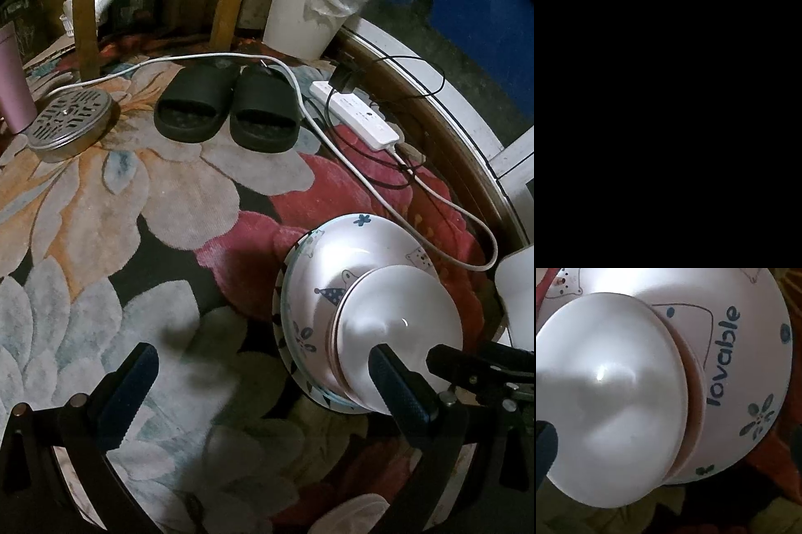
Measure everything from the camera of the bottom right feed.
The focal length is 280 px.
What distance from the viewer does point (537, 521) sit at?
0.270 metres

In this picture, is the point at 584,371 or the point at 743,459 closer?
the point at 584,371

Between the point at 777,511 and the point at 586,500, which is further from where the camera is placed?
the point at 777,511

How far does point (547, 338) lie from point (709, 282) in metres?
0.119

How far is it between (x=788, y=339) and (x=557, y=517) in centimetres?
27.2

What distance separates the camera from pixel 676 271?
190mm

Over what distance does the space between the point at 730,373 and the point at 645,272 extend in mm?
100

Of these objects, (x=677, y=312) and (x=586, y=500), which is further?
(x=677, y=312)

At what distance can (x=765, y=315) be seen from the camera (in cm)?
16.6

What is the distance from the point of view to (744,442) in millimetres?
169

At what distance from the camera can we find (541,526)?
0.880 feet

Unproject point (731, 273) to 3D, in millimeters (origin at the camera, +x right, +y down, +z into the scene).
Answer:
(44, -87, 174)

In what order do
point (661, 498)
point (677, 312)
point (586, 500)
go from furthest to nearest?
point (661, 498)
point (677, 312)
point (586, 500)

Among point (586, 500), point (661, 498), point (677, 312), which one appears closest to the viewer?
point (586, 500)

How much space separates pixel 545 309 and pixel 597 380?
8.6cm

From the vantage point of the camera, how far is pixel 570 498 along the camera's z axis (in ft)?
0.847

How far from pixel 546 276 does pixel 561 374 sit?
16.0 cm

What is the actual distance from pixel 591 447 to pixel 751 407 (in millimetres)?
102

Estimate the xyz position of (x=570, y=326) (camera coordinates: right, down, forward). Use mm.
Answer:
(-56, -40, 145)

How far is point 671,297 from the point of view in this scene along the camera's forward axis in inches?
7.74

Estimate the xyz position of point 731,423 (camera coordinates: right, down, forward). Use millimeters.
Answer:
(41, 15, 181)

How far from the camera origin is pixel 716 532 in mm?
226

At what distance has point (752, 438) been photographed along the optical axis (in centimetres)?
16.6
